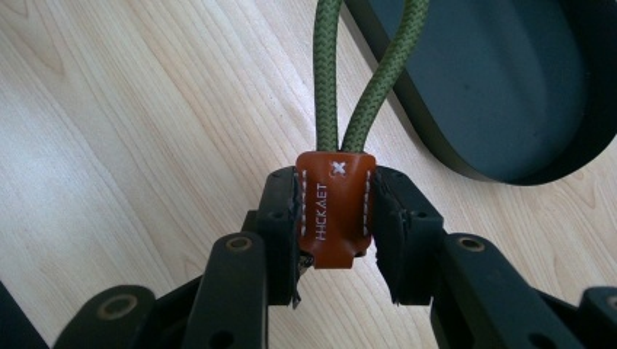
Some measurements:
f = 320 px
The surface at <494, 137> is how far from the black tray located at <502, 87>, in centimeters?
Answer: Close to 3.8cm.
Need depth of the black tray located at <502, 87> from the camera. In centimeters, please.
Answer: It's 23.6cm away.
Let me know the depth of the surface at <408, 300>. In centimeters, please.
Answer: I'd estimate 8.0cm.
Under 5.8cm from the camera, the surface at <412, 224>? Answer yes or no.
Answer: no
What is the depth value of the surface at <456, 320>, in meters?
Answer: The camera is 0.066m from the surface at <456, 320>.
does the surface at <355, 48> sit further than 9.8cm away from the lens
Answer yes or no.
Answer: yes
